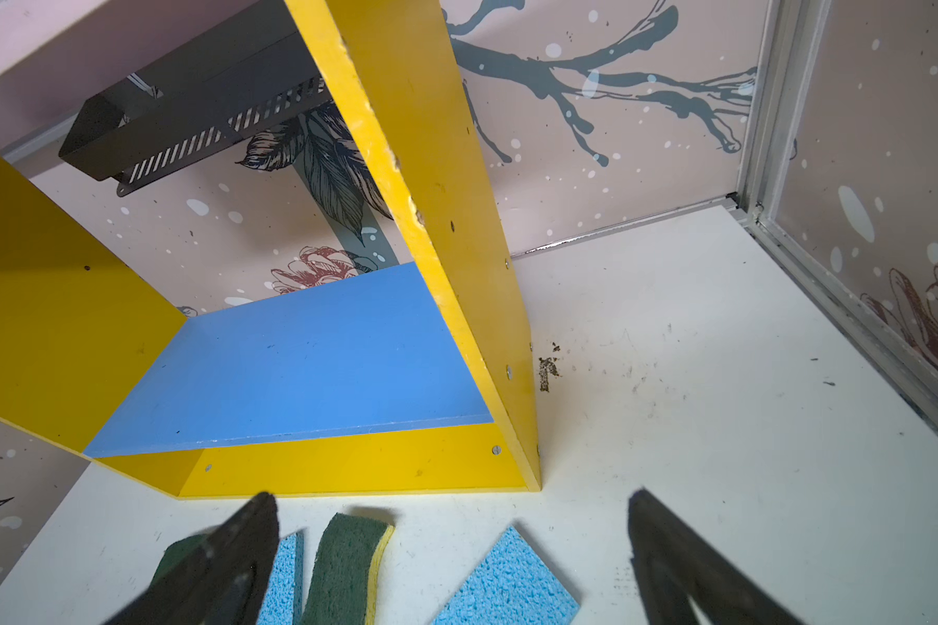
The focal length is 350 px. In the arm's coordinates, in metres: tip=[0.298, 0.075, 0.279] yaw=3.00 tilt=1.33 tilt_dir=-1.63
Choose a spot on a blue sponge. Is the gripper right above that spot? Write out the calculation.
Blue sponge: pixel (512, 591)
Where the gripper would land: below the picture
Offset right in the picture ≈ -0.035 m
Offset up in the picture ≈ 0.036 m
Picture right, in the arm's axes = (cos(yaw), sin(yaw)) = (cos(3.00), sin(3.00)) = (-0.990, 0.141)
Picture up, in the arm's axes = (-sin(yaw), cos(yaw)) = (-0.141, -0.990)
Move = offset right × picture right + offset up × picture up = -0.035 × (-0.990, 0.141) + 0.036 × (-0.141, -0.990) = (0.030, -0.041) m
New position = tip + move = (0.298, 0.075) + (0.030, -0.041) = (0.328, 0.034) m
Distance to move = √(0.030² + (-0.041)²) = 0.051 m
Lined up (within 0.02 m)? 0.051 ≥ 0.02, so no
